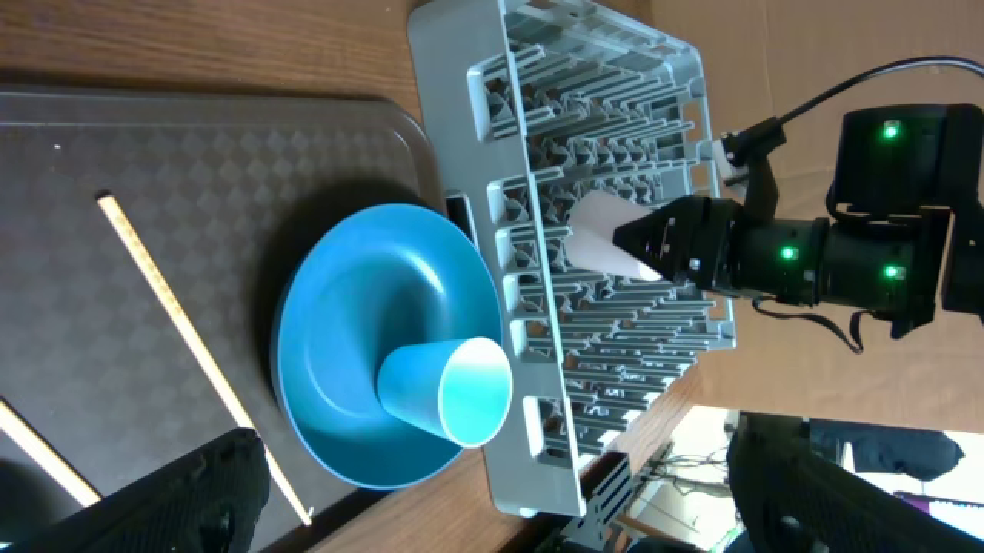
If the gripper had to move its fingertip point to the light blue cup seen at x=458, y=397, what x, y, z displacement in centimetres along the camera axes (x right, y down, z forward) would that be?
(-2.7, 5.7, 28.4)
